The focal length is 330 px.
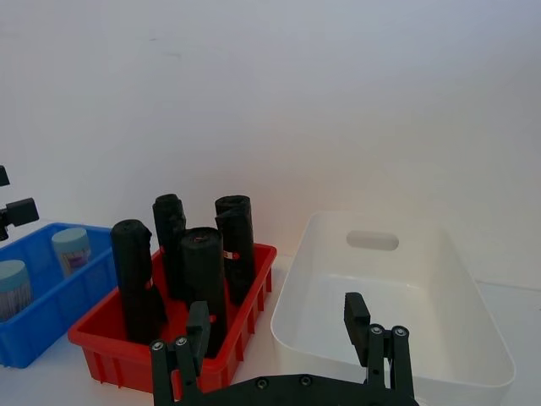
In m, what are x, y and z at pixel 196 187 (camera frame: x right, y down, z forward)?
(-0.136, -0.030, 0.624)

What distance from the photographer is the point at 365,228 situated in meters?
0.521

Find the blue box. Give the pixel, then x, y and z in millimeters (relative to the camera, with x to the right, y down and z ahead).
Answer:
[38,341], at (-282, 168, 402)

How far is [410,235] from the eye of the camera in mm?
499

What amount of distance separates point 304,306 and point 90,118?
1.704 feet

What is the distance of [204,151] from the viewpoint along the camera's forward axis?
0.591 meters

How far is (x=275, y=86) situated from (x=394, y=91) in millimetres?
176

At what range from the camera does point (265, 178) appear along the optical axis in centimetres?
58.0

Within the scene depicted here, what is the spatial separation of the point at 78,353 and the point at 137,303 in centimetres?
11.1

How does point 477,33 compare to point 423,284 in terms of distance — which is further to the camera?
point 423,284

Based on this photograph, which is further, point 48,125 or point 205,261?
point 48,125

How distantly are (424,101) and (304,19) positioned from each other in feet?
0.674

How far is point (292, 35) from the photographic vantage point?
1.580 ft

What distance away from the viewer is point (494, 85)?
1.429 feet

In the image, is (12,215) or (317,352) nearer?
(12,215)

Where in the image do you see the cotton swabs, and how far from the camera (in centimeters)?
(70, 250), 51.3 centimeters

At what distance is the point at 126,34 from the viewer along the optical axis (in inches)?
21.56

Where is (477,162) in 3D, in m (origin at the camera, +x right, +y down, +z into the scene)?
(0.300, -0.059, 0.476)

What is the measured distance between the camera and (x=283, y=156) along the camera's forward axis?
0.554m
